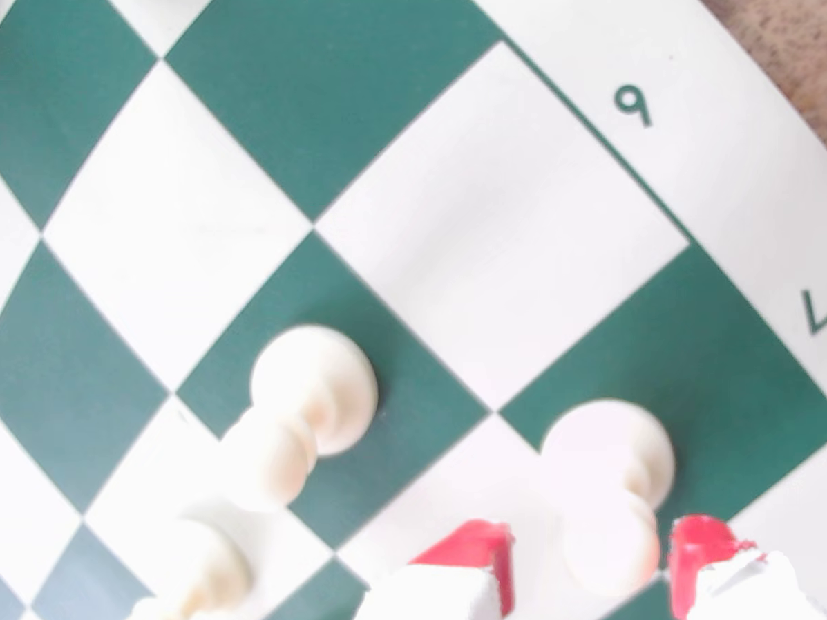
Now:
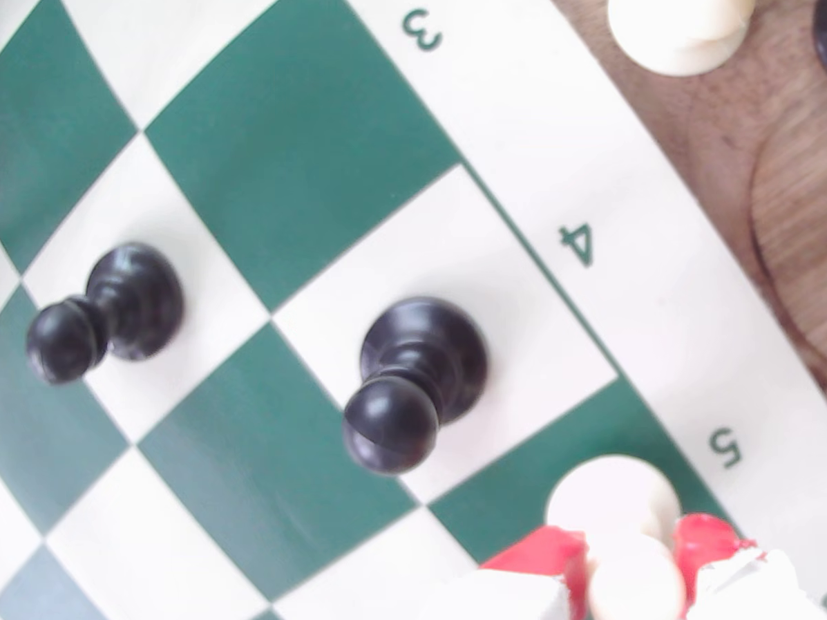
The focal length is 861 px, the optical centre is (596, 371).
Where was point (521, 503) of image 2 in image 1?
[247, 27]
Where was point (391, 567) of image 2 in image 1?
[135, 142]
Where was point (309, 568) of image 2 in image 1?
[69, 172]
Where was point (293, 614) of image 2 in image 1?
[58, 237]
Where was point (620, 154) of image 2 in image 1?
out of view
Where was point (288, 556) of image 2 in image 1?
[54, 164]
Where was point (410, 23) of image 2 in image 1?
out of view
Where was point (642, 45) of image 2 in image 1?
out of view
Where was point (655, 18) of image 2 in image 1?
out of view
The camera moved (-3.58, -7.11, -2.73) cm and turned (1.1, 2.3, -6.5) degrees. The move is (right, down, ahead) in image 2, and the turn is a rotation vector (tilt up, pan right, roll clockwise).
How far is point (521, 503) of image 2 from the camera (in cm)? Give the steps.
Same point in image 1: (247, 27)
Lens distortion: too large to triangulate
Estimated depth ≈ 12.7 cm
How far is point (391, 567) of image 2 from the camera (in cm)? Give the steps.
Same point in image 1: (135, 142)
Lens distortion: too large to triangulate
Estimated depth ≈ 13.0 cm
